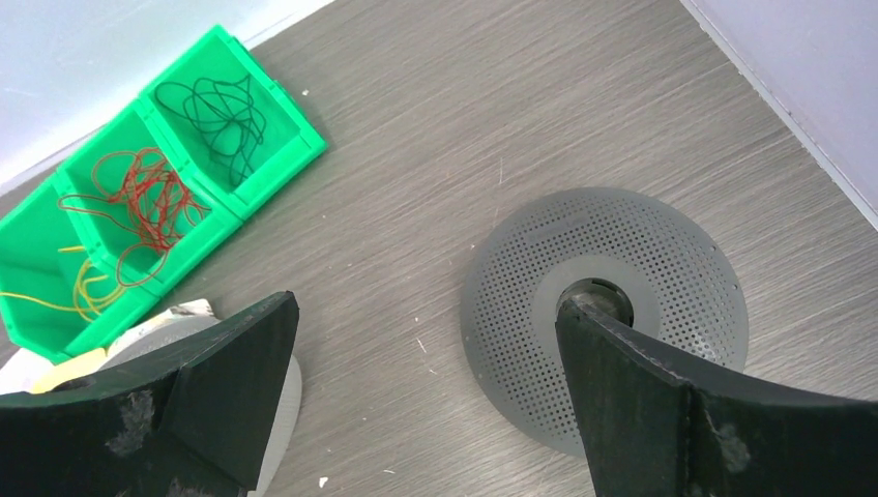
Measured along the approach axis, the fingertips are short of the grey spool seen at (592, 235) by 14.9 centimeters.
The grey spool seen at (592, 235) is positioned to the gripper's right.
